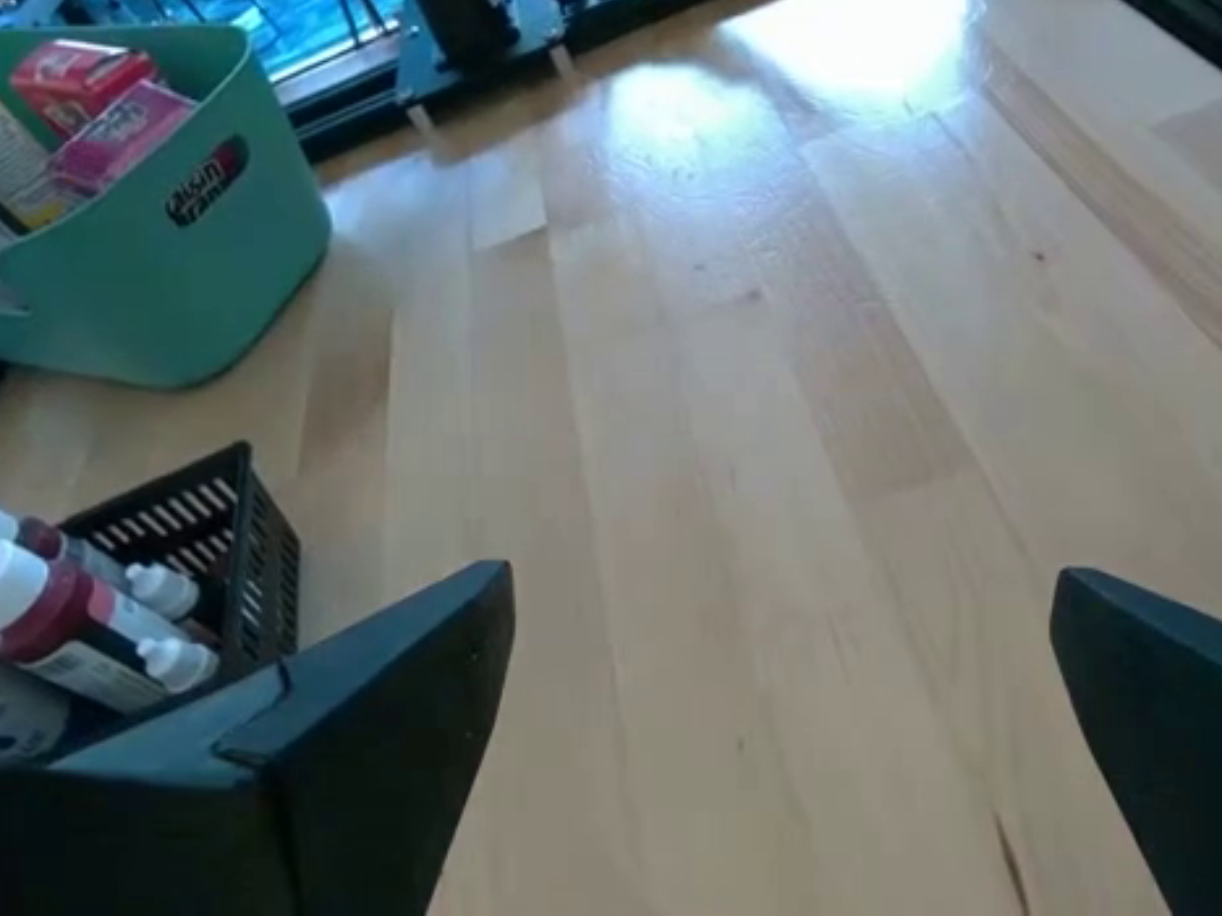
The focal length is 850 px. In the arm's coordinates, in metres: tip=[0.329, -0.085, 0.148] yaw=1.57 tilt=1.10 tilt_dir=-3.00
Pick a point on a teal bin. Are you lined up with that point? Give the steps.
Teal bin: at (155, 283)
Going straight down, the gripper lands at: (904, 906)
Gap right in the picture ≈ -0.315 m
Gap up in the picture ≈ 0.282 m
Picture right, in the arm's axes = (cos(yaw), sin(yaw)) = (cos(1.57), sin(1.57)) = (0.001, 1.000)
Picture up, in the arm's axes = (-sin(yaw), cos(yaw)) = (-1.000, 0.001)
Move = gap right × picture right + gap up × picture up = -0.315 × (0.001, 1.000) + 0.282 × (-1.000, 0.001) = (-0.282, -0.315) m
Target = tip + move = (0.329, -0.085) + (-0.282, -0.315) = (0.047, -0.400) m
Length of the move = √((-0.282)² + (-0.315)²) = 0.423 m
Lined up (within 0.02 m)? 0.423 ≥ 0.02, so no
